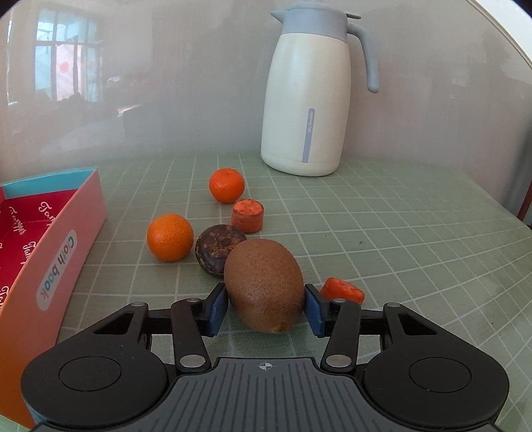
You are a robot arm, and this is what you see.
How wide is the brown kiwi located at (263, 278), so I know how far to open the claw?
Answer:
1.7 in
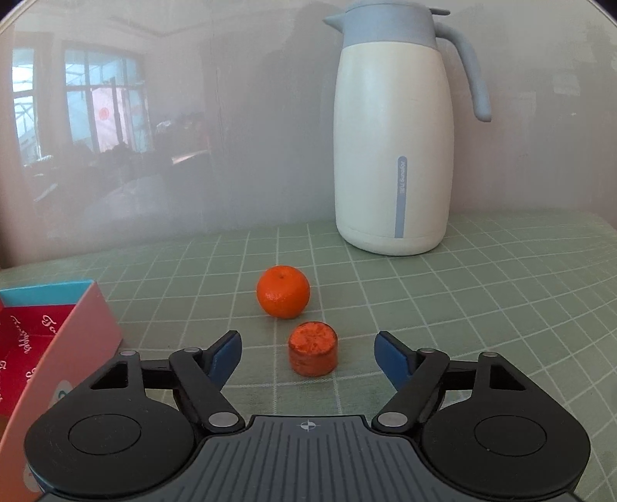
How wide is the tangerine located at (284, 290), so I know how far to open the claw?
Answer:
1.5 in
